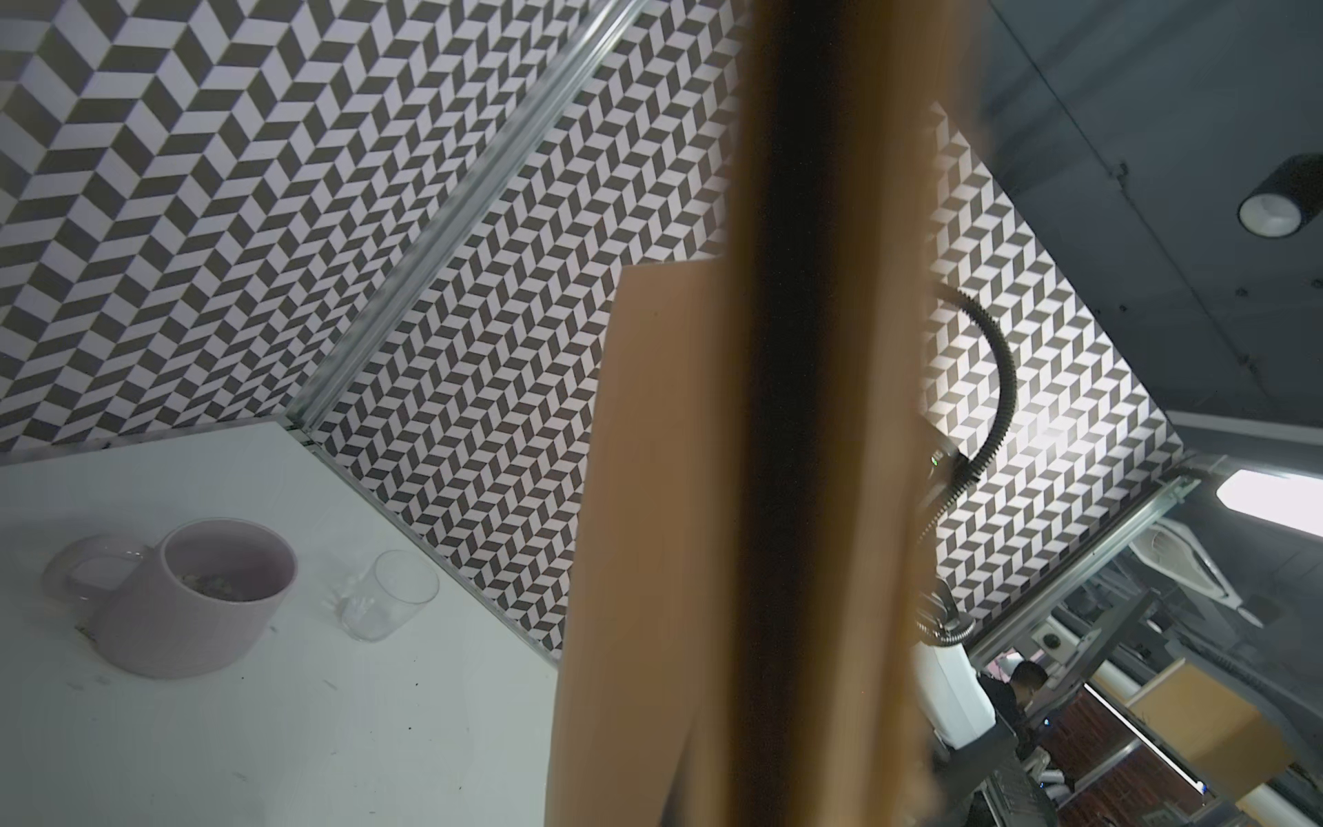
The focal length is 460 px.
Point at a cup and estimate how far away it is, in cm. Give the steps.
Position in the image: (190, 610)
Opposite edges: (164, 538), (185, 676)
Apparent size = √((185 − 164)² + (676 − 538)²) = 140 px
Real size ≈ 10.9 cm
Distance from the camera = focal length × real size ÷ apparent size = 460 × 10.9 ÷ 140 = 35.8 cm
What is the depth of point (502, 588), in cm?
74.1
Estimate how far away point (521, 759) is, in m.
0.57
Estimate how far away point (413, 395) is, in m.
0.68
